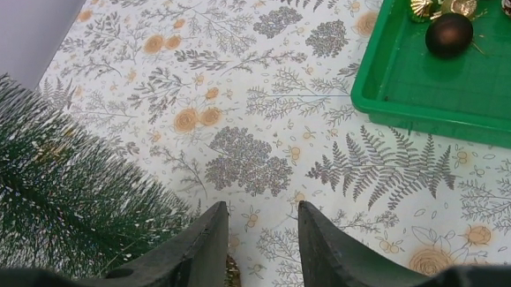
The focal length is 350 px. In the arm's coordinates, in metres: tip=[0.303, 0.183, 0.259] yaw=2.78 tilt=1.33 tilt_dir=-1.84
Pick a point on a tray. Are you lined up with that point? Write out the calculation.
Tray: pixel (479, 97)
Going straight down, the gripper lands at: (347, 279)
Gap right in the picture ≈ 0.164 m
Gap up in the picture ≈ 0.181 m
Picture right, in the arm's axes = (cos(yaw), sin(yaw)) = (cos(2.78), sin(2.78)) = (-0.935, 0.354)
Picture up, in the arm's axes = (-sin(yaw), cos(yaw)) = (-0.354, -0.935)
Move = gap right × picture right + gap up × picture up = 0.164 × (-0.935, 0.354) + 0.181 × (-0.354, -0.935) = (-0.217, -0.111) m
Target = tip + move = (0.303, 0.183) + (-0.217, -0.111) = (0.086, 0.072) m
Length of the move = √((-0.217)² + (-0.111)²) = 0.244 m
Lined up (within 0.02 m)? 0.244 ≥ 0.02, so no
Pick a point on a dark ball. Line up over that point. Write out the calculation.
Dark ball: pixel (450, 33)
Going straight down, the gripper lands at: (347, 279)
Gap right in the picture ≈ 0.144 m
Gap up in the picture ≈ 0.242 m
Picture right, in the arm's axes = (cos(yaw), sin(yaw)) = (cos(2.78), sin(2.78)) = (-0.935, 0.354)
Picture up, in the arm's axes = (-sin(yaw), cos(yaw)) = (-0.354, -0.935)
Move = gap right × picture right + gap up × picture up = 0.144 × (-0.935, 0.354) + 0.242 × (-0.354, -0.935) = (-0.220, -0.175) m
Target = tip + move = (0.303, 0.183) + (-0.220, -0.175) = (0.083, 0.008) m
Length of the move = √((-0.220)² + (-0.175)²) = 0.281 m
Lined up before the move (within 0.02 m)? 0.281 ≥ 0.02, so no
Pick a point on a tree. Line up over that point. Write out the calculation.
Tree: pixel (73, 211)
Going straight down, the gripper lands at: (347, 279)
Gap right in the picture ≈ -0.142 m
Gap up in the picture ≈ 0.024 m
Picture right, in the arm's axes = (cos(yaw), sin(yaw)) = (cos(2.78), sin(2.78)) = (-0.935, 0.354)
Picture up, in the arm's axes = (-sin(yaw), cos(yaw)) = (-0.354, -0.935)
Move = gap right × picture right + gap up × picture up = -0.142 × (-0.935, 0.354) + 0.024 × (-0.354, -0.935) = (0.124, -0.073) m
Target = tip + move = (0.303, 0.183) + (0.124, -0.073) = (0.427, 0.110) m
Length of the move = √(0.124² + (-0.073)²) = 0.144 m
Lined up before the move (within 0.02 m)? 0.144 ≥ 0.02, so no
